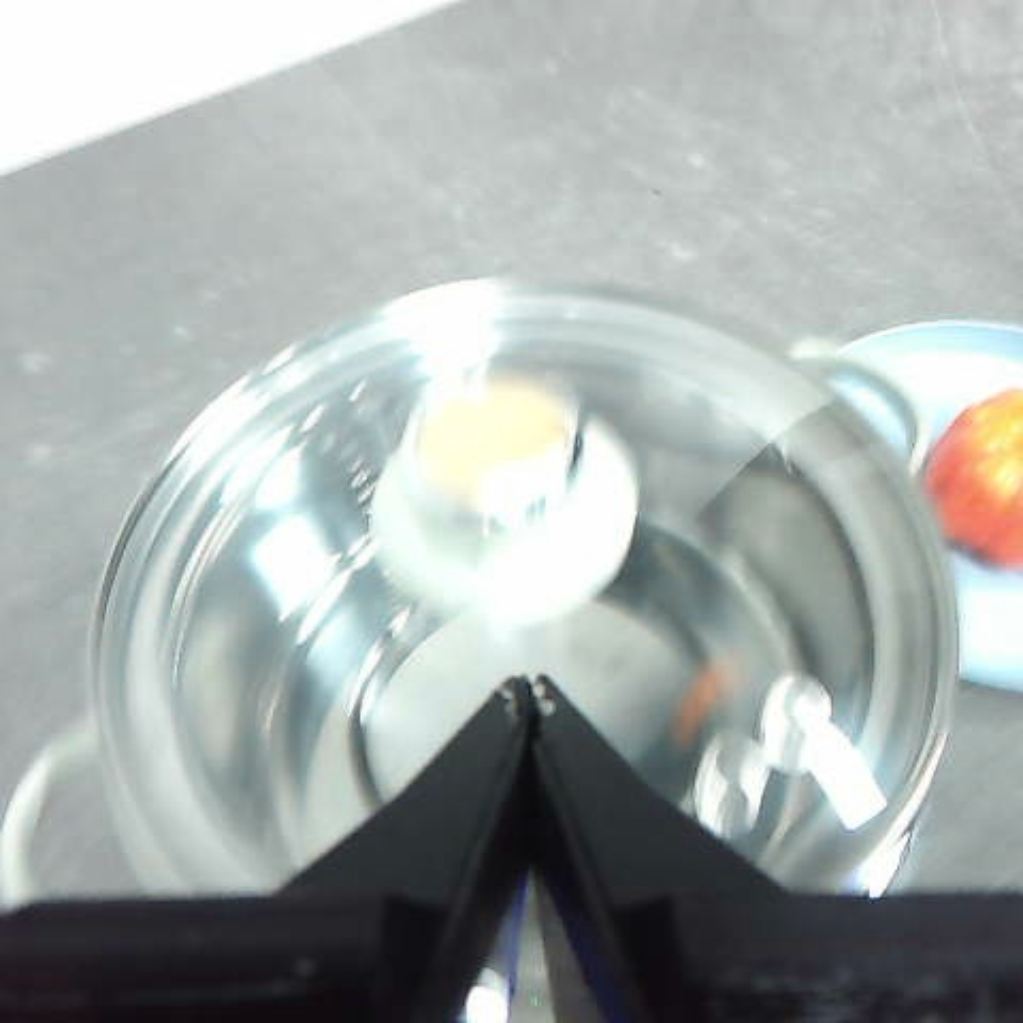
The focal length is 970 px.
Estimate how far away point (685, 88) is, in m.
0.66
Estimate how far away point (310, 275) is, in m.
0.57
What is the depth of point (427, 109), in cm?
67.0
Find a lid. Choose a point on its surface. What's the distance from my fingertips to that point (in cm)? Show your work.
Where the fingertips would meet: at (526, 708), depth: about 13.3 cm
Lid: at (495, 480), depth: about 22.5 cm
Forward = object depth - fingertip depth = 22.5 - 13.3 = 9.2 cm
Right of the fingertips: about -0.7 cm
Down from the fingertips: about -3.4 cm
Total distance = sqrt(forward^2 + right^2 + down^2) = sqrt(9.2^2 + (-0.7)^2 + (-3.4)^2) = 9.8 cm
